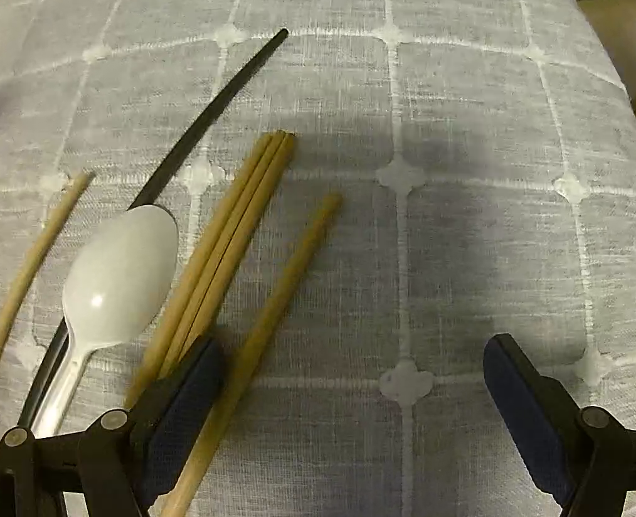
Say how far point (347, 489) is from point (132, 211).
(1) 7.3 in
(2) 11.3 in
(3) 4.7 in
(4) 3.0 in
(3) 4.7 in

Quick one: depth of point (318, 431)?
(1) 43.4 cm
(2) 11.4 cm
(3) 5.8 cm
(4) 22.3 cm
(2) 11.4 cm

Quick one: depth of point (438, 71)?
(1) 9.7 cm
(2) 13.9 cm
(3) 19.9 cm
(2) 13.9 cm

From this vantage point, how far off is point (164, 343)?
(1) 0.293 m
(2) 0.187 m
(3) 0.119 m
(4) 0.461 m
(3) 0.119 m

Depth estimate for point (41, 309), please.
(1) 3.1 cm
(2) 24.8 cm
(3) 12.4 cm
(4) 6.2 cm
(3) 12.4 cm

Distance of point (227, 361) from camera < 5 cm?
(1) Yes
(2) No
(2) No

